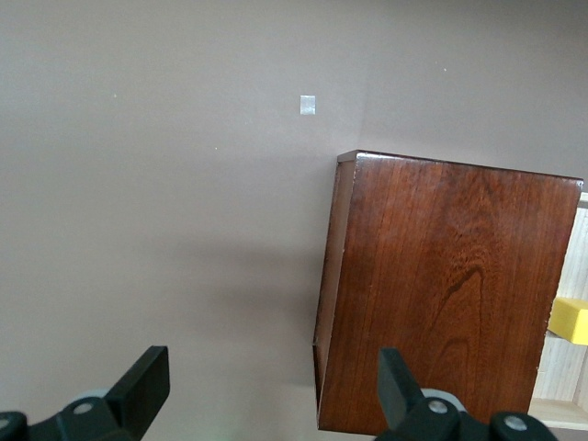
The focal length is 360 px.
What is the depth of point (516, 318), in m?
0.416
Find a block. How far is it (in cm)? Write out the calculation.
Position in the image: (568, 322)
Edge pixels: (568, 299), (568, 340)
Apparent size = 340 - 299 = 41 px
Physical size: about 5.6 cm
Depth = focal length * physical size / apparent size = 360 * 5.6 / 41 = 49.2 cm
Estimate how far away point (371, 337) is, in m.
0.419
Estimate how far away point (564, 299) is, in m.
0.505
